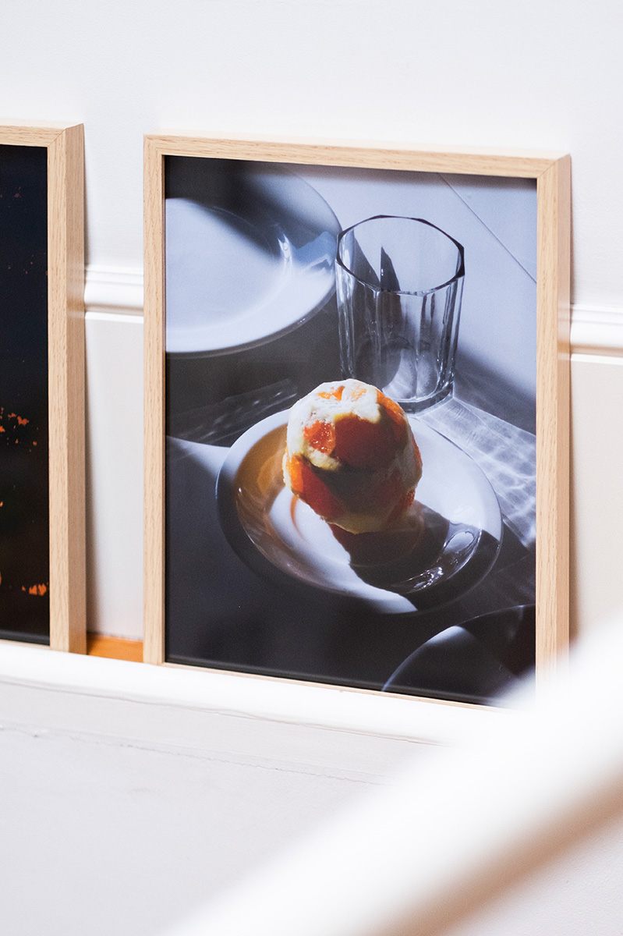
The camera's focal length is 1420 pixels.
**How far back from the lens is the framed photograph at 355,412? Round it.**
109 cm

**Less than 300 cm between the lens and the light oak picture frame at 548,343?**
yep

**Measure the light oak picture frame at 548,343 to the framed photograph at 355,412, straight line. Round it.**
16 cm

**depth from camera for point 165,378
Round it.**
113 cm

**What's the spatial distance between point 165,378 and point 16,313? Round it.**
13 cm

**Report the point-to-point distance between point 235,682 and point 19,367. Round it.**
31 cm

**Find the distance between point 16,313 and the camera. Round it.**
113 cm

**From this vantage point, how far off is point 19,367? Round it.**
114 cm

